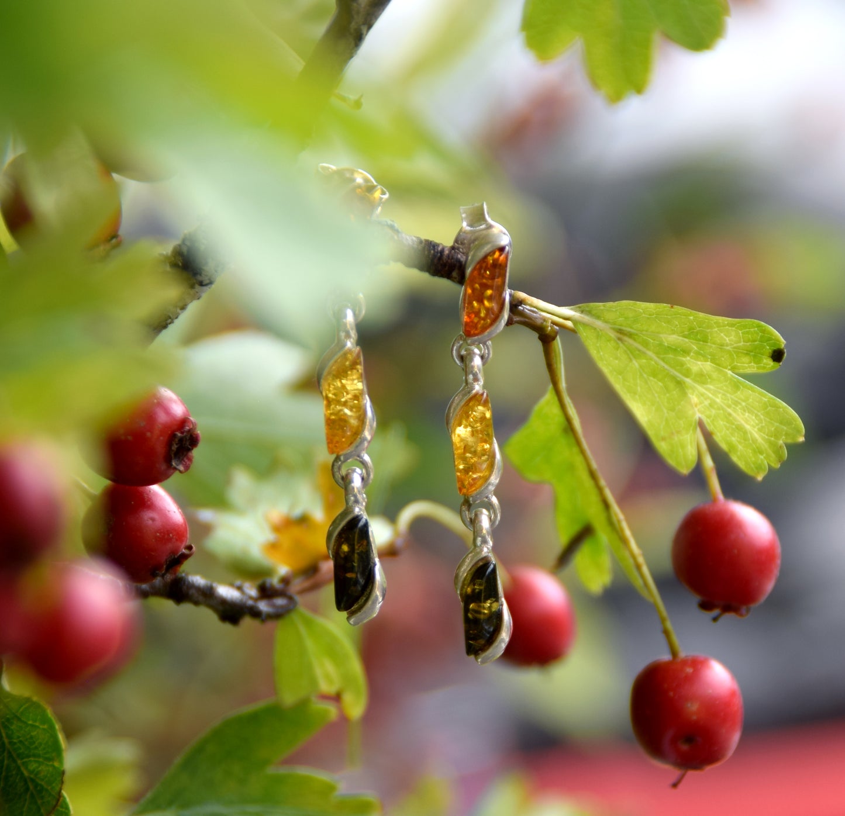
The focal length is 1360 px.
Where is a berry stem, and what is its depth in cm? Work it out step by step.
Location: (606, 494)
Edge pixels: (542, 345), (679, 656)
Size in the image = √((679 − 542)² + (656 − 345)²) = 340 px
Actual size ≈ 3.5 cm
Depth = focal length × actual size ÷ size in the image = 1360 × 3.5 ÷ 340 = 14.0 cm
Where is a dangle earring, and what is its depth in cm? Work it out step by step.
Location: (480, 430)
Edge pixels: (480, 207), (480, 660)
Size in the image = 660 − 207 = 453 px
Actual size ≈ 4.2 cm
Depth = focal length × actual size ÷ size in the image = 1360 × 4.2 ÷ 453 = 12.6 cm
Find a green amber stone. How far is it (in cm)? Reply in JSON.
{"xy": [482, 607], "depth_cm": 12.5}
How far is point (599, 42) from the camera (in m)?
0.14
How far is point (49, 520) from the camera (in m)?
0.09
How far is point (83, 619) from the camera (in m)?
0.11
